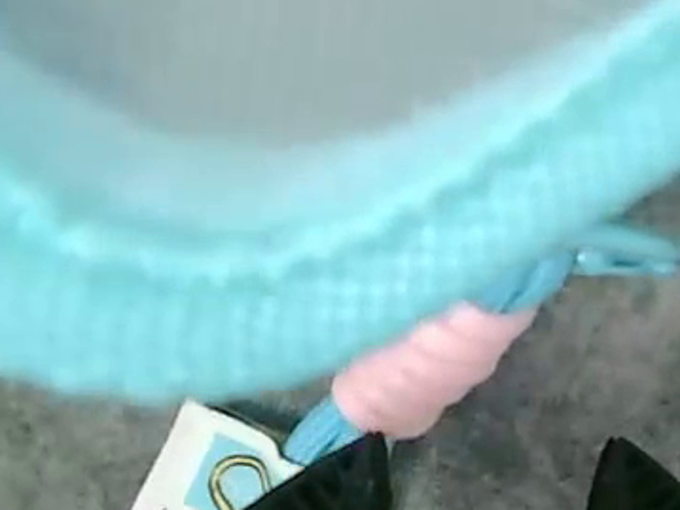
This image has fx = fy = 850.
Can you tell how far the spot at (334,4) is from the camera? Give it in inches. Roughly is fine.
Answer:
5
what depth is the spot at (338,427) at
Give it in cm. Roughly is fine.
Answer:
14
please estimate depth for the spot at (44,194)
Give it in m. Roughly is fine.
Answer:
0.13
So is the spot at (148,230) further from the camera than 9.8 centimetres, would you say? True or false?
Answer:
True
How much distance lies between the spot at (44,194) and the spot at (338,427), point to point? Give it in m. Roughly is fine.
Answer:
0.06
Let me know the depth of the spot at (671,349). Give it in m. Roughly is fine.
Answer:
0.13
